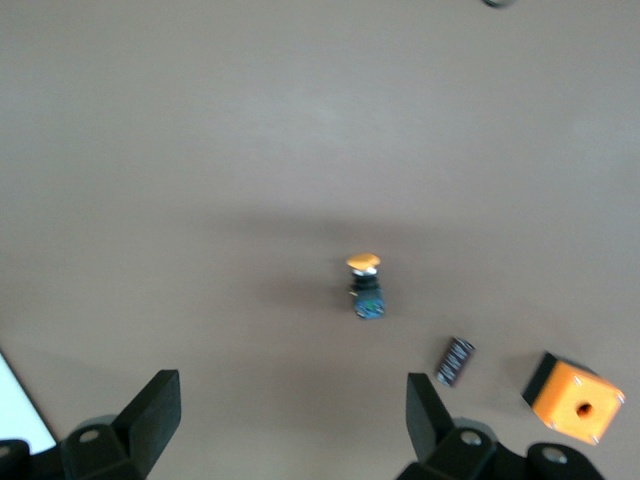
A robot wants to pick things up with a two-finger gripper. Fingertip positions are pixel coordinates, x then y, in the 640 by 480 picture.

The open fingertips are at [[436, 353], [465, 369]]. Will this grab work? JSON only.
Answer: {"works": true}

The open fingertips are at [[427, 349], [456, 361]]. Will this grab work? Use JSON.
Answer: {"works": false, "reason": "finger_hits_object"}

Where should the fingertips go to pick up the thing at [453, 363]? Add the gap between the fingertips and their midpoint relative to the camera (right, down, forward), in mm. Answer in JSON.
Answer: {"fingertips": [[438, 385], [470, 334]], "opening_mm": 85, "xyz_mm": [182, 164, 532]}

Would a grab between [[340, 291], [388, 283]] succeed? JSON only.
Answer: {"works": true}

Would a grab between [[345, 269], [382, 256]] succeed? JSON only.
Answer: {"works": true}

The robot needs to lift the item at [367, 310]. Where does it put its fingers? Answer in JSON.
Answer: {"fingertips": [[342, 287], [386, 282]]}

